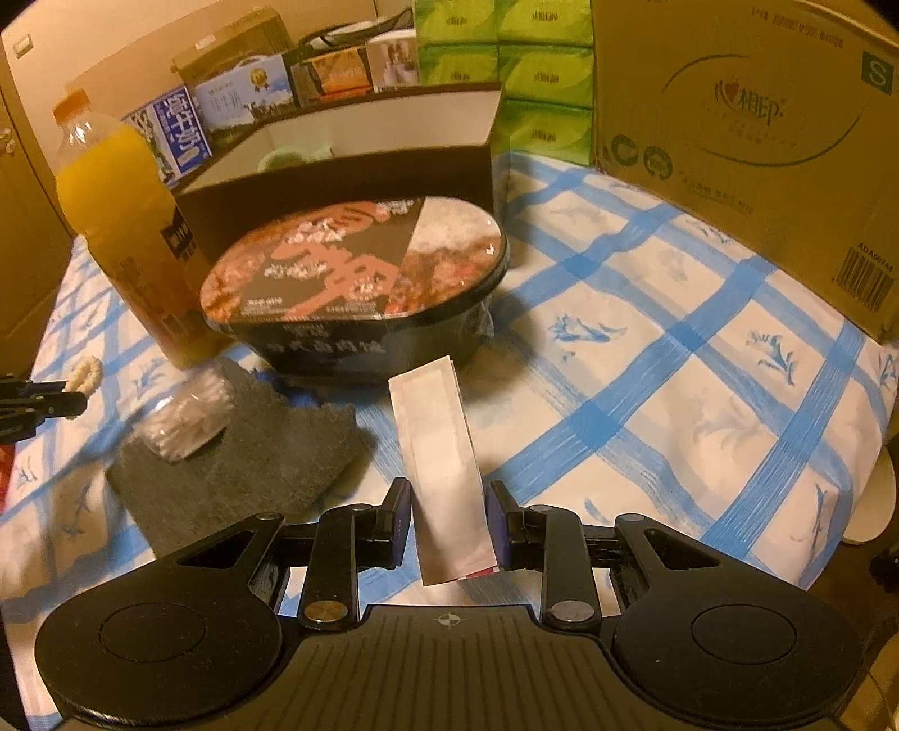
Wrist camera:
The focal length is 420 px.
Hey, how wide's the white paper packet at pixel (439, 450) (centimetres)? 2.7cm.
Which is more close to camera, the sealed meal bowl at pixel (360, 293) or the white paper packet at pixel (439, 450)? The white paper packet.
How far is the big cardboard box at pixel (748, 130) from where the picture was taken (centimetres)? 25.6cm.
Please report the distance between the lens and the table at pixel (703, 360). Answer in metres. 0.263m.
